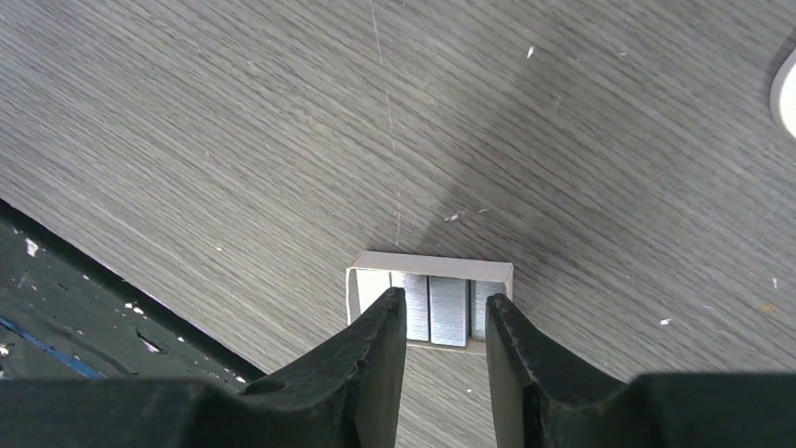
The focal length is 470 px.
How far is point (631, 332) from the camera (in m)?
0.157
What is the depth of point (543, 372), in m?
0.082
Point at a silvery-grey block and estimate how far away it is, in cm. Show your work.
Location: (447, 289)
Endpoints: (430, 311), (467, 311)
Size in pixels = 467 - 430 = 37 px
Physical size ≈ 1.3 cm
Distance from the camera = focal length * physical size / size in pixels = 470 * 1.3 / 37 = 16.5 cm
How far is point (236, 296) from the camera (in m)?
0.196
